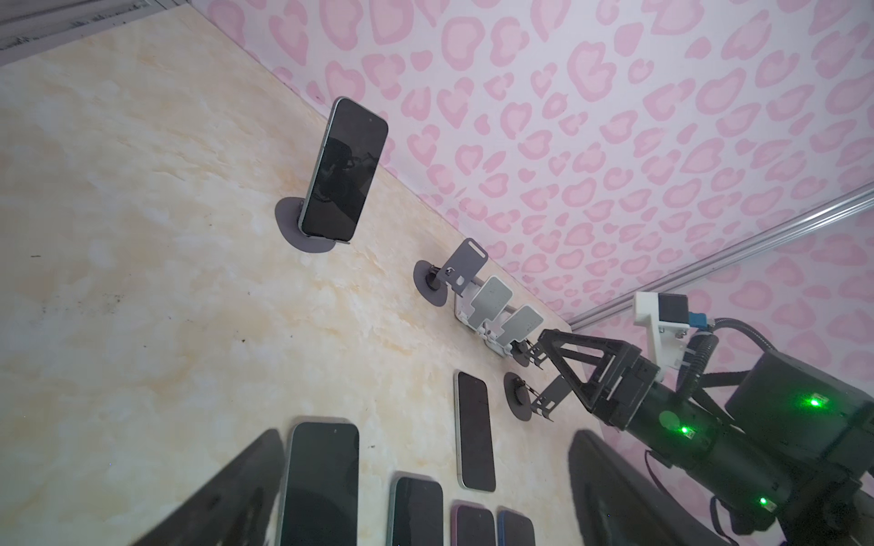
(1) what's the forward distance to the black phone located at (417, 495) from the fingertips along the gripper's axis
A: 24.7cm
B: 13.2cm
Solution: B
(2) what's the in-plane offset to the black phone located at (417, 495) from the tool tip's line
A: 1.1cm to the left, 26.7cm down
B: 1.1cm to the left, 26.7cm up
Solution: A
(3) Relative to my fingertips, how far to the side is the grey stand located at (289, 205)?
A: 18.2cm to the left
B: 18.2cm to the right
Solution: A
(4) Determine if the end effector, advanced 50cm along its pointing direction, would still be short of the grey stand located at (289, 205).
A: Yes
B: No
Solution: B
